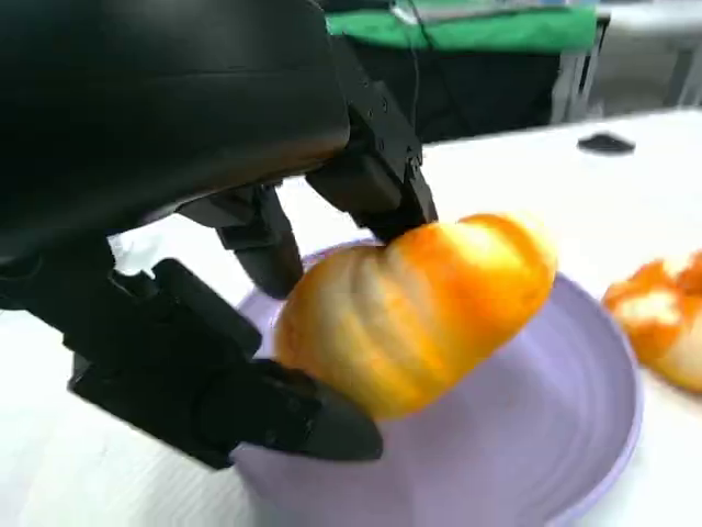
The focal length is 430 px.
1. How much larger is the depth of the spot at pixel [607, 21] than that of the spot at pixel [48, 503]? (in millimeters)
About 576mm further away.
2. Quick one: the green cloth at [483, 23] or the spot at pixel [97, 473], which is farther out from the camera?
My answer is the green cloth at [483, 23].
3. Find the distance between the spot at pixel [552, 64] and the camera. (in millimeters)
Approximately 775mm.
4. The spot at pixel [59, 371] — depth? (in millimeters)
Estimated at 247mm.
